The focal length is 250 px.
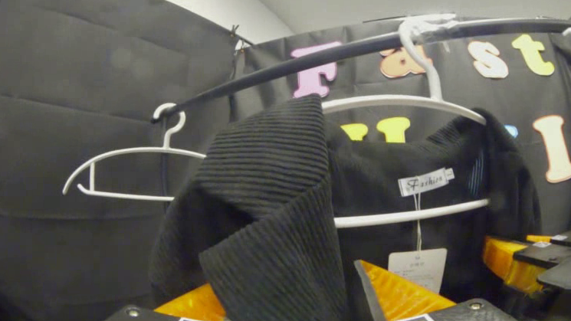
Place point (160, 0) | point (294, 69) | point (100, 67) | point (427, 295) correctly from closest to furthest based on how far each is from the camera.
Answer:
point (427, 295), point (294, 69), point (100, 67), point (160, 0)

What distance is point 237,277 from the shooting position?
75 mm

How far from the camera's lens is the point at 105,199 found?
685 millimetres

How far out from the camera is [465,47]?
75.7 cm

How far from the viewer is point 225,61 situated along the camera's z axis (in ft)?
4.31

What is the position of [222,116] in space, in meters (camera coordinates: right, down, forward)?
(-0.334, -0.261, 1.241)

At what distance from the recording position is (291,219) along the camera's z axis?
0.08 metres

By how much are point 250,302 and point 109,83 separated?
1.02 metres

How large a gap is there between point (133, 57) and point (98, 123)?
38.3 cm

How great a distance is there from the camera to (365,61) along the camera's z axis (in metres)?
1.03

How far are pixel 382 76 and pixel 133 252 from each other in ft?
4.33

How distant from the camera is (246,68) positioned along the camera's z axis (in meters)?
1.35

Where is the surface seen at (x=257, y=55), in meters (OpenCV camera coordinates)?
(-0.174, -0.704, 1.328)

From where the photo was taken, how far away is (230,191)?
3.59 inches

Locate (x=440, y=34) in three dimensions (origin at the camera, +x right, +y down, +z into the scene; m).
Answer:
(0.180, -0.166, 0.207)

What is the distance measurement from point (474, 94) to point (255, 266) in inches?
42.61

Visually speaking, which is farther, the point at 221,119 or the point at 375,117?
the point at 221,119

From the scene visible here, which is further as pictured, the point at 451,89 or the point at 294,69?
the point at 451,89

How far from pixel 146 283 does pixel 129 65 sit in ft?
3.27

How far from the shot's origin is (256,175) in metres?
0.09

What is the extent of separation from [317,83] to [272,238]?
115.1cm

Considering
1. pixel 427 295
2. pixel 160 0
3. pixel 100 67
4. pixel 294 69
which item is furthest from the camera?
pixel 160 0

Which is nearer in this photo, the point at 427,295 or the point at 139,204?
the point at 427,295
